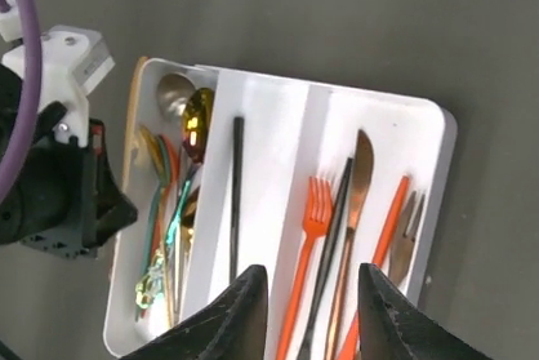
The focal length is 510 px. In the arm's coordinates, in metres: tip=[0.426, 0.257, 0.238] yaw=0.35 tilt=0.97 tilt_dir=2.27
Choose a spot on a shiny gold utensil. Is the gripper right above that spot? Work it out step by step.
Shiny gold utensil: pixel (364, 156)
Going straight down, the gripper lands at: (460, 239)
Gap right in the image ≈ -0.068 m
Gap up in the image ≈ 0.059 m
Image right, in the arm's axes = (cos(yaw), sin(yaw)) = (cos(0.35), sin(0.35)) = (0.939, 0.343)
Image up, in the arm's axes = (-sin(yaw), cos(yaw)) = (-0.343, 0.939)
Move = gap right × image right + gap up × image up = -0.068 × (0.939, 0.343) + 0.059 × (-0.343, 0.939) = (-0.084, 0.032) m
Target = tip + move = (0.426, 0.257) + (-0.084, 0.032) = (0.342, 0.289) m
Distance to move = √((-0.084)² + 0.032²) = 0.090 m
Lined up (within 0.02 m)? 0.090 ≥ 0.02, so no
